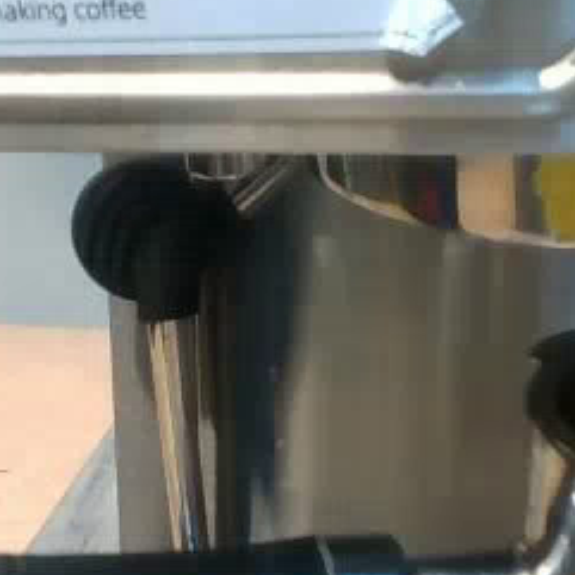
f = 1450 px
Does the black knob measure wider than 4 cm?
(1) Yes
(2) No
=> (2)
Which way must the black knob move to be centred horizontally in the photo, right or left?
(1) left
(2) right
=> (2)
